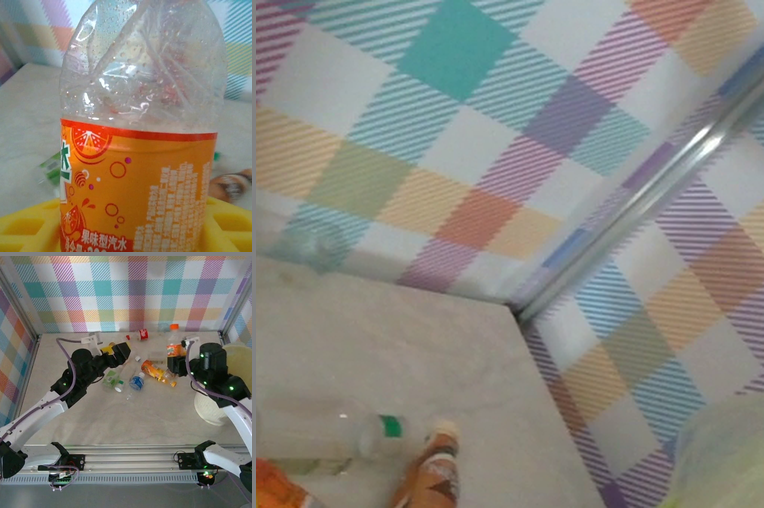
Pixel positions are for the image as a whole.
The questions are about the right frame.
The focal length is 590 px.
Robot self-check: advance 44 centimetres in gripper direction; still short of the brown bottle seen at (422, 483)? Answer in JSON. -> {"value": false}
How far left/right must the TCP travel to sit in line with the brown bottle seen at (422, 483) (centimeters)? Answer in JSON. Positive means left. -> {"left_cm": 10.0}
